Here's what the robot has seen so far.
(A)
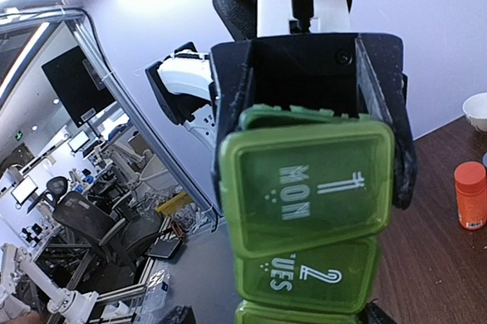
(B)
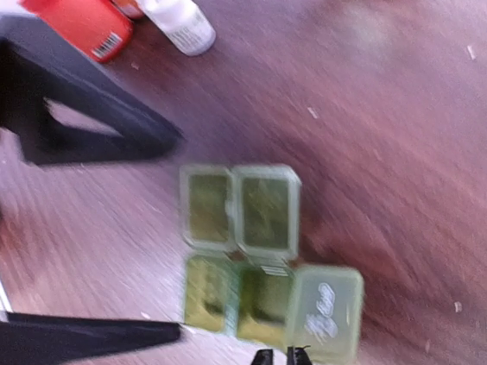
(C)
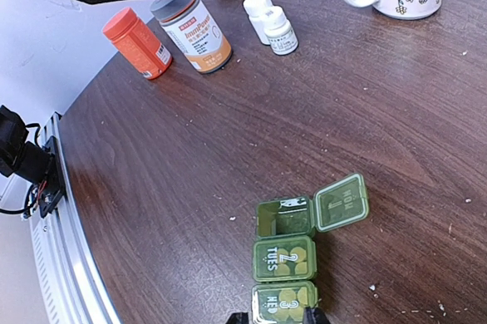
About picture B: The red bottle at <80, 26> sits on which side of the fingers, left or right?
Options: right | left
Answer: left
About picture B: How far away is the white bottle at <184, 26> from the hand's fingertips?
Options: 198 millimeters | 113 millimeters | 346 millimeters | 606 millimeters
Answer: 198 millimeters
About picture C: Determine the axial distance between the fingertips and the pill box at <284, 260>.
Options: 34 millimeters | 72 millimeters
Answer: 72 millimeters
